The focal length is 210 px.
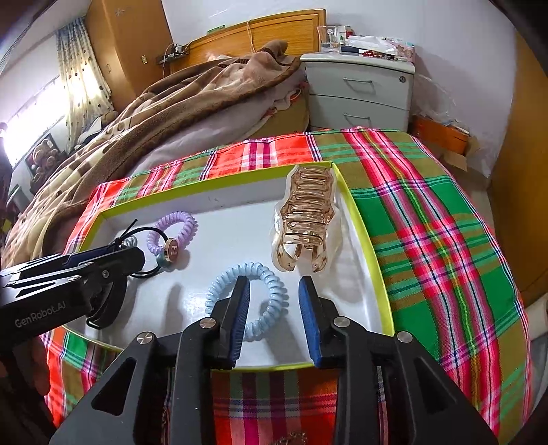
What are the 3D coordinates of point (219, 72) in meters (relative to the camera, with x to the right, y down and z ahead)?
(-0.255, -0.756, 0.780)

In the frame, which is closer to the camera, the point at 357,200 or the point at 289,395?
the point at 289,395

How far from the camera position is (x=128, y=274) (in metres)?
0.126

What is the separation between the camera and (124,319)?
138 millimetres

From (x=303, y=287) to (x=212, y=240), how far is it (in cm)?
10.0

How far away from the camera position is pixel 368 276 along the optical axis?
0.384 ft

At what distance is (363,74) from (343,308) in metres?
0.723

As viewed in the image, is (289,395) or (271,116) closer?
(289,395)

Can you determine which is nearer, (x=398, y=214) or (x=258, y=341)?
(x=258, y=341)

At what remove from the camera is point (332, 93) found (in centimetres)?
62.2

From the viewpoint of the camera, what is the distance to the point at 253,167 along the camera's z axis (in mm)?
230

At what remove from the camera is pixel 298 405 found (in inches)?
3.60

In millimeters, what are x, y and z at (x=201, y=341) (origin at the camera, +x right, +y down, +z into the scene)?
(-25, 39, 64)

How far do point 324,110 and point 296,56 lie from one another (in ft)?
0.911

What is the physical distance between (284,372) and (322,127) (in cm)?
83.4

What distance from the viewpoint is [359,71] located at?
50.1cm

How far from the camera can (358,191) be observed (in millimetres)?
190
